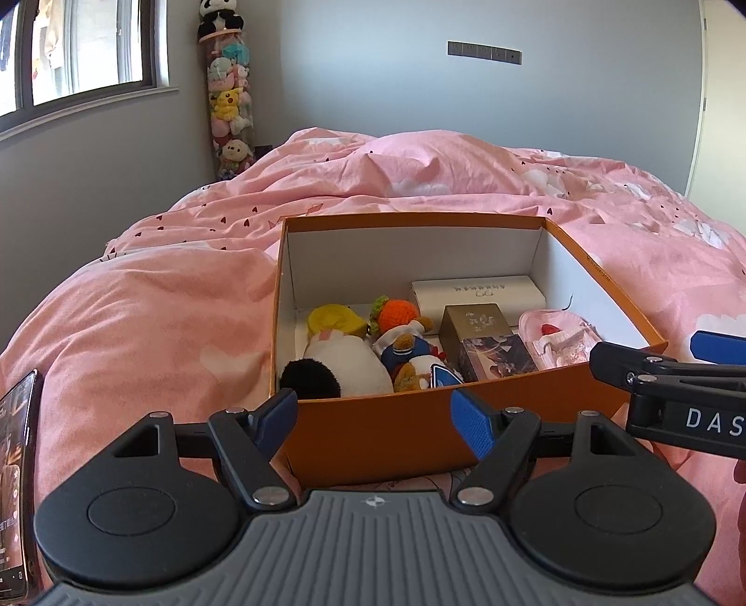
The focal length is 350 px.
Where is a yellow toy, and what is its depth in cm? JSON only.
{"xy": [334, 320], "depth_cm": 34.9}
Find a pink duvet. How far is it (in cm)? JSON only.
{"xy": [140, 327], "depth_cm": 19.8}
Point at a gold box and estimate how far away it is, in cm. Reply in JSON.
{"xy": [476, 322], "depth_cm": 32.1}
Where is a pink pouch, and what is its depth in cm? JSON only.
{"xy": [560, 338], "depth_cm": 28.3}
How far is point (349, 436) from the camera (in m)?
0.18
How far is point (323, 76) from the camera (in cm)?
170.0
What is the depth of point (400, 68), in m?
1.64
